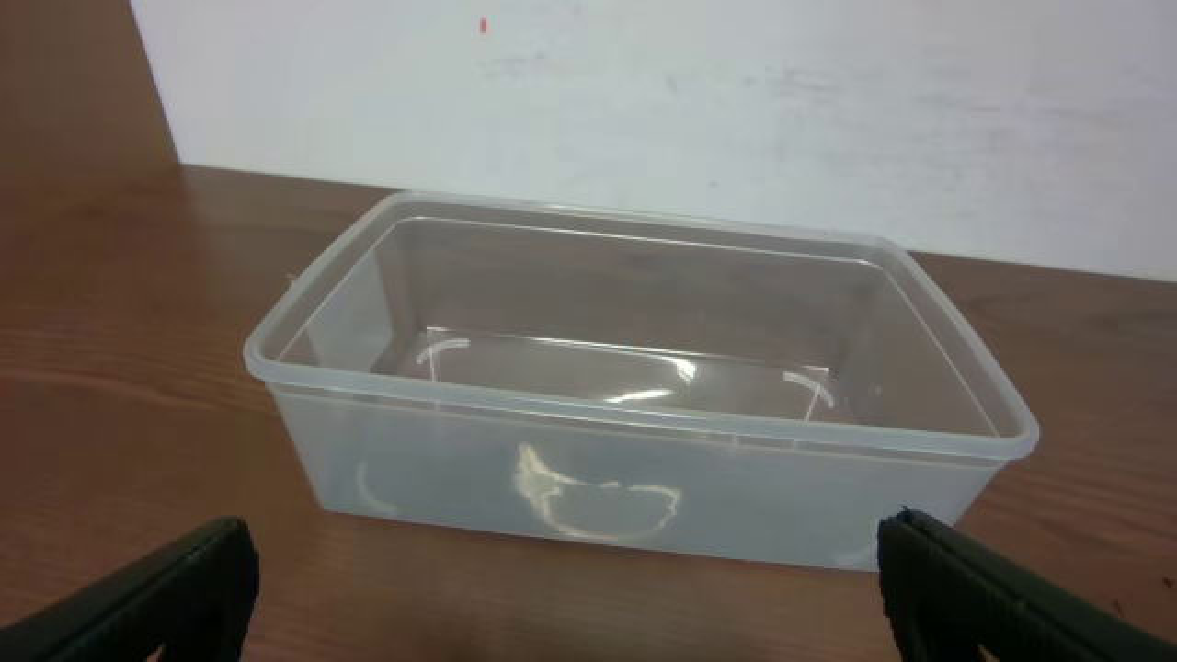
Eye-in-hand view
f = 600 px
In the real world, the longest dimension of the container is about 31.2cm.
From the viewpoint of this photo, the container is 40.0cm away.
